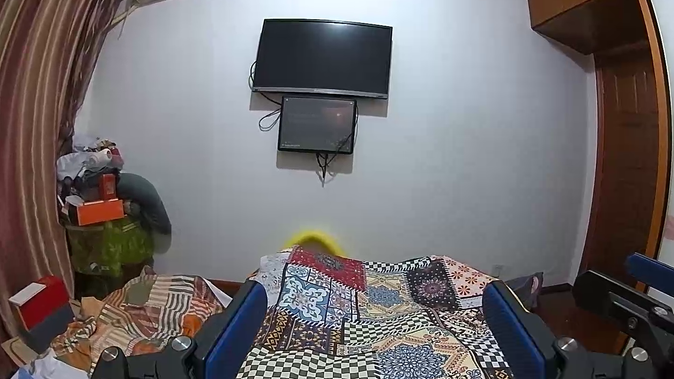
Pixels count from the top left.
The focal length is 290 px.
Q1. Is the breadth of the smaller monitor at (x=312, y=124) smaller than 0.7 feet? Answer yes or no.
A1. no

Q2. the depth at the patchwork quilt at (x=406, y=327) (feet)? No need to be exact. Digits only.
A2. 2

